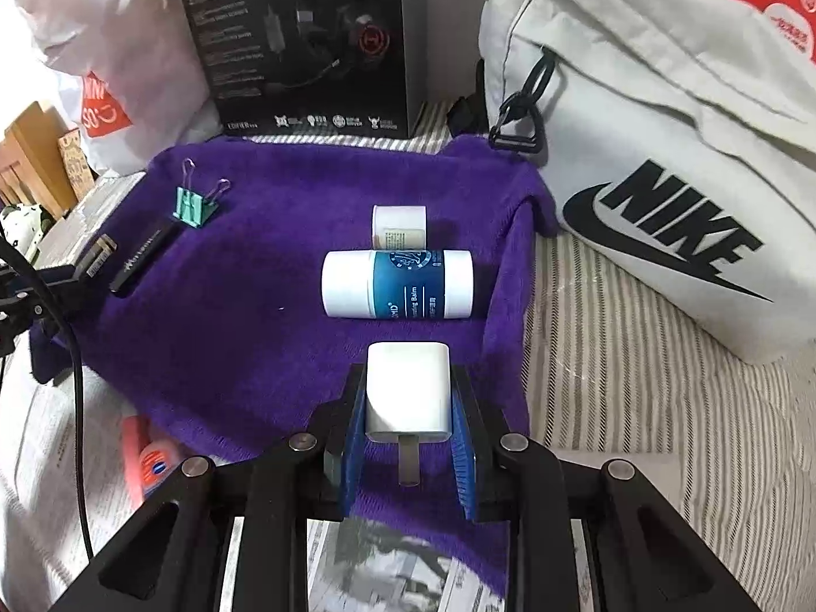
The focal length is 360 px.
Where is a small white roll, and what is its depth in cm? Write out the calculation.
Pixel: (400, 226)
Edge pixels: (371, 228), (426, 228)
Apparent size = 426 - 371 = 55 px
Actual size ≈ 3.2 cm
Depth = focal length · actual size / apparent size = 360 · 3.2 / 55 = 20.9 cm
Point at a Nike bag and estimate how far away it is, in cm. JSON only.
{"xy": [661, 168], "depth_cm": 14.1}
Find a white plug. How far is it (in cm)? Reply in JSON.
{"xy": [408, 391], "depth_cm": 10.4}
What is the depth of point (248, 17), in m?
0.219
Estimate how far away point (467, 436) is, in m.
0.082
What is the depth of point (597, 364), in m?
0.178
